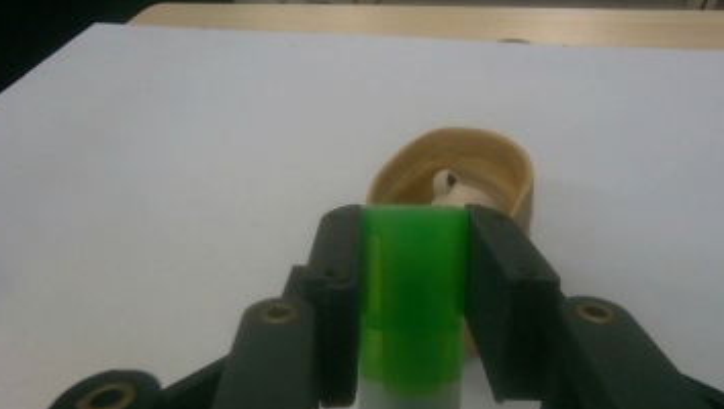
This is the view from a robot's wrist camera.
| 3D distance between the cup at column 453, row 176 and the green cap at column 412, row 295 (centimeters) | 7.8 |
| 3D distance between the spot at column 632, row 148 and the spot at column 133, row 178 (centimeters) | 37.9 |
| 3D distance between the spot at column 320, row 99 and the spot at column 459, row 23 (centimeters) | 17.6 |
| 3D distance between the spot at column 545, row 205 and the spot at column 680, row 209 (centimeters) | 7.2 |
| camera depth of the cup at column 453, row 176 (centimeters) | 16.1 |
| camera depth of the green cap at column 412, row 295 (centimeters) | 9.1 |
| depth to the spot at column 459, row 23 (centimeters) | 45.3 |
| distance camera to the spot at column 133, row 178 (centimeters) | 37.8 |
